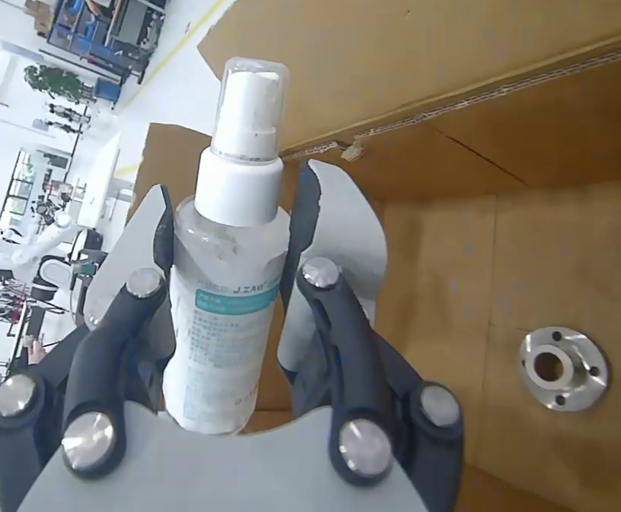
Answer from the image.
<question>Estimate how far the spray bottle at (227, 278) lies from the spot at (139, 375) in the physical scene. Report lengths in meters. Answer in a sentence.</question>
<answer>The spray bottle at (227, 278) lies at a distance from the spot at (139, 375) of about 0.041 meters.</answer>
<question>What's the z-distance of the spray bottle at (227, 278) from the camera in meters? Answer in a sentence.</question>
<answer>The spray bottle at (227, 278) appears at a camera distance of 0.111 meters.</answer>
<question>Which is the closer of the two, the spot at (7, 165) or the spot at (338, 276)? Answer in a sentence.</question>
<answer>Between the spot at (7, 165) and the spot at (338, 276), the one more in the foreground is the spot at (338, 276).</answer>
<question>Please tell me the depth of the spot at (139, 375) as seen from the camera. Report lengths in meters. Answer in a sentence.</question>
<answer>The image puts the spot at (139, 375) at a depth of 0.075 meters.</answer>
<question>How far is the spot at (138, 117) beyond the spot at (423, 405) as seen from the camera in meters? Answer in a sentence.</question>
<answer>How much farther the spot at (138, 117) is than the spot at (423, 405) from the camera: 4.459 meters.</answer>
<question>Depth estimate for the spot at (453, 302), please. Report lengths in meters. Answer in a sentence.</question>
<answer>The spot at (453, 302) is at a depth of 0.358 meters.</answer>
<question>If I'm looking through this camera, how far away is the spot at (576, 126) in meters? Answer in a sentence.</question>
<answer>The spot at (576, 126) appears at a camera distance of 0.212 meters.</answer>
